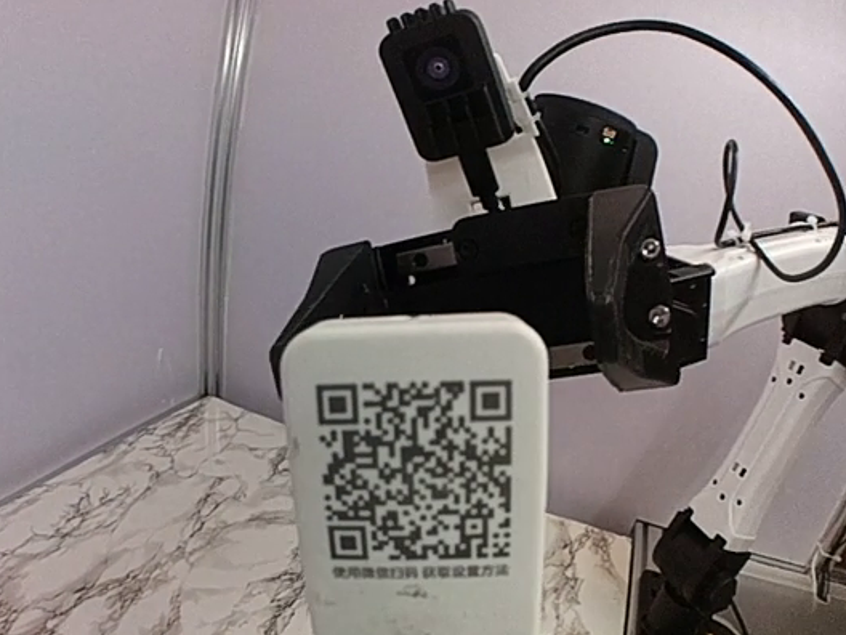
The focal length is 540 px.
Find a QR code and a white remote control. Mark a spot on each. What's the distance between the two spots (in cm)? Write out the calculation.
QR code: at (417, 480), depth ≈ 7.1 cm
White remote control: at (417, 416), depth ≈ 6.9 cm
Gap across the image ≈ 0.9 cm
Depth gap = 7.1 − 6.9 = 0.2 cm
Straight-line distance = √(gap across the image² + depth gap²) = √(0.9² + 0.2²) = 0.9 cm
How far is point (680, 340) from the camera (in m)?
0.258
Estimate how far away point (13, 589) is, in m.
0.412
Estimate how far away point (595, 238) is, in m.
0.141
